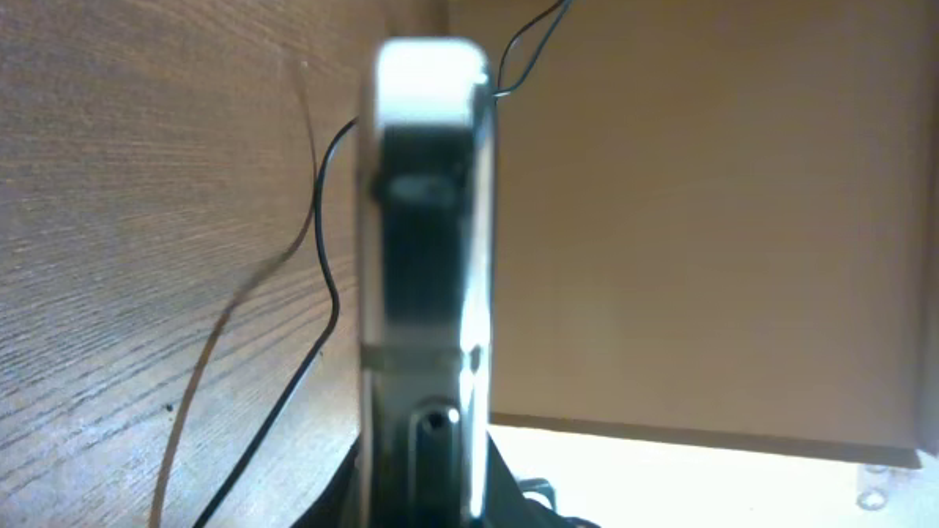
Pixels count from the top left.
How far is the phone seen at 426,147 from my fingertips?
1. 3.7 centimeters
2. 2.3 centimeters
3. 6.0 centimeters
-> 3
